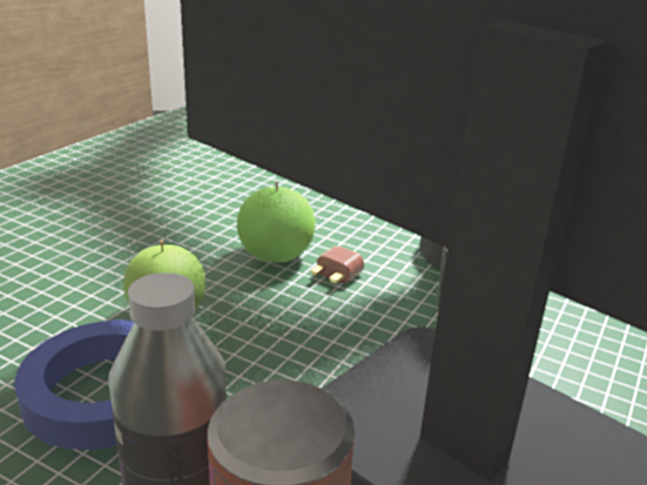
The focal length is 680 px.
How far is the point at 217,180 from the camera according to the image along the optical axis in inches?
33.18

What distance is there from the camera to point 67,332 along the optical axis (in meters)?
0.523

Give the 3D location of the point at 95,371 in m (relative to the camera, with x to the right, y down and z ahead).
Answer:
(-0.170, 0.097, 0.522)

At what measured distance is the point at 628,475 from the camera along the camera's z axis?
43.5 centimetres

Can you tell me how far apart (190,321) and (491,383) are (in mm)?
181

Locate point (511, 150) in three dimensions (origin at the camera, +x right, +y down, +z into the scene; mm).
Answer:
(94, -46, 340)

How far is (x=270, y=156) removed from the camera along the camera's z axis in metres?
0.507

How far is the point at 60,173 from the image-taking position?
2.753 feet

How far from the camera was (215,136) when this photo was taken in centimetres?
54.4

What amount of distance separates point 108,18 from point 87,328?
2.466m

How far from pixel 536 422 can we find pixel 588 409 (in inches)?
1.80

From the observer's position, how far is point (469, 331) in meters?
0.398

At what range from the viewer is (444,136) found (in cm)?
39.7

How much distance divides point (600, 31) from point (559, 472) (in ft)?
0.905

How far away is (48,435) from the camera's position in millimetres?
452

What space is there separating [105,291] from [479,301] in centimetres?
36.5

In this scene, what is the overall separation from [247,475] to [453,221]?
17.7cm

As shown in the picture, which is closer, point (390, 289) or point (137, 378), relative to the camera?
point (137, 378)

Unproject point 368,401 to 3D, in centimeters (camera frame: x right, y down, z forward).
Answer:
(3.2, 11.3, 48.9)
